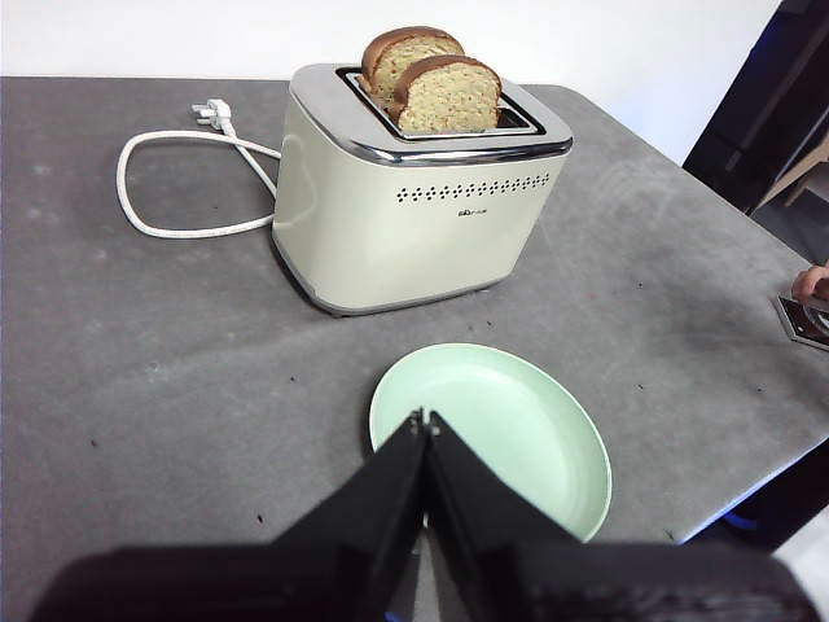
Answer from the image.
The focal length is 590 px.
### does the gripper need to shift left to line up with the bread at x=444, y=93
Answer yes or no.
no

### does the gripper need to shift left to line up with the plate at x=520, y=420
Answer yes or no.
no

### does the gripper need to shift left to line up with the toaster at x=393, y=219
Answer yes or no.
yes

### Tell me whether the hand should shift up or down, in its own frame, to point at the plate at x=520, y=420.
Go down.

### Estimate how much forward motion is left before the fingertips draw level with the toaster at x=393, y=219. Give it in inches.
That'd be 13.9 in.

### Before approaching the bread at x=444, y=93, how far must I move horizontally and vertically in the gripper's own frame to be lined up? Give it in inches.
Move 0.6 in to the right and 2.8 in up.

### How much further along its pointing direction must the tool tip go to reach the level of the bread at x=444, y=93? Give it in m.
I'd say 0.385 m.

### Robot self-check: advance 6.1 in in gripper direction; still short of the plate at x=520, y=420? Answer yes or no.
yes

